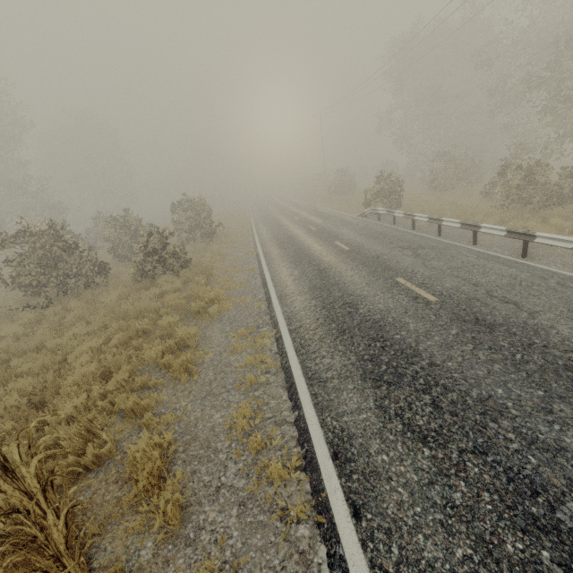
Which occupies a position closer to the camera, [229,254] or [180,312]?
[180,312]

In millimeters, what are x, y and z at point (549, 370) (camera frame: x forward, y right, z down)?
(4234, 3884, 1237)

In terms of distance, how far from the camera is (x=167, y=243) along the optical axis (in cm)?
1329

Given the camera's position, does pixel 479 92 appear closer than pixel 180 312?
No

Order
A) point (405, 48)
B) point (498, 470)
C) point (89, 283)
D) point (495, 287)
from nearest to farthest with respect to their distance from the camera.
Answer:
point (498, 470)
point (495, 287)
point (89, 283)
point (405, 48)

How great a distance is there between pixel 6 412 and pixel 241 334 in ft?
16.0

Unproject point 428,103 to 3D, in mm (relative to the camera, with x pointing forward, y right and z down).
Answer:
(27078, 13412, -17305)

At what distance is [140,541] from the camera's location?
3.29m

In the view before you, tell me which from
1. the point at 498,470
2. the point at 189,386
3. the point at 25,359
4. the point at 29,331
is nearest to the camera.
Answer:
the point at 498,470

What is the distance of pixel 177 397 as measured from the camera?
555 centimetres

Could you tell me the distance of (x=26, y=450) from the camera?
461 cm

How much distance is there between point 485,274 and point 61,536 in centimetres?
948

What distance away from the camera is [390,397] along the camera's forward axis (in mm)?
4348

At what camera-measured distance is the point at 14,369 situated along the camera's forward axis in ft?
24.8

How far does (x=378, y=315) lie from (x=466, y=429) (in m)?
3.21

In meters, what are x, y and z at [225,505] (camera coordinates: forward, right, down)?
(3.50, -0.75, 2.68)

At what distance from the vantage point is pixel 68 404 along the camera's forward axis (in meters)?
5.57

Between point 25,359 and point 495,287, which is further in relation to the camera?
point 25,359

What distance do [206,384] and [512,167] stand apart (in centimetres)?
1651

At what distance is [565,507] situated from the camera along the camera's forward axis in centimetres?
270

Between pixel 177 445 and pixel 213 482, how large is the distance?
743mm

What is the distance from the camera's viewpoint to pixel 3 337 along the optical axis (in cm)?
1018

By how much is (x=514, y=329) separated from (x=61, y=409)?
8.59 m
